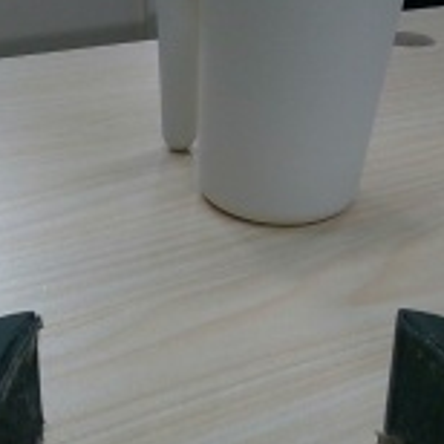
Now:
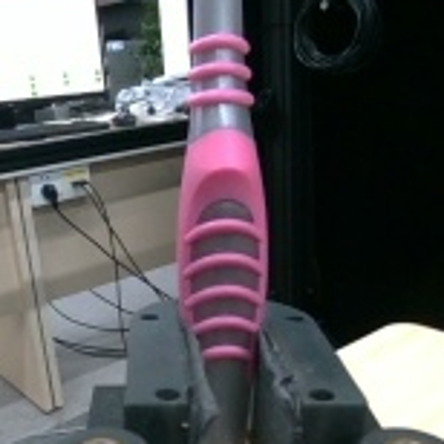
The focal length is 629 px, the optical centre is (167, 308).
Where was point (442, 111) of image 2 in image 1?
out of view
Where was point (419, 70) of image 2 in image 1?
out of view
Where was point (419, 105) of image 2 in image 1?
out of view
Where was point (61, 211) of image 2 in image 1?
out of view
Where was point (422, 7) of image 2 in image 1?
out of view
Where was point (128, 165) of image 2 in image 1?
out of view
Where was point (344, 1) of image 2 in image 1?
out of view
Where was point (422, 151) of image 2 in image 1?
out of view
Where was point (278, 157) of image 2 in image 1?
out of view
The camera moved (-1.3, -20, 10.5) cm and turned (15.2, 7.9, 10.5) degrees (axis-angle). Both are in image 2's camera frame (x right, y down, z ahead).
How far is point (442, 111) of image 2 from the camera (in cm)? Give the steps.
In image 1: out of view, so can't triangulate
Estimated depth ≈ 109.1 cm
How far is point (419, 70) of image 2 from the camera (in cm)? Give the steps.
In image 1: out of view, so can't triangulate
Estimated depth ≈ 110.5 cm
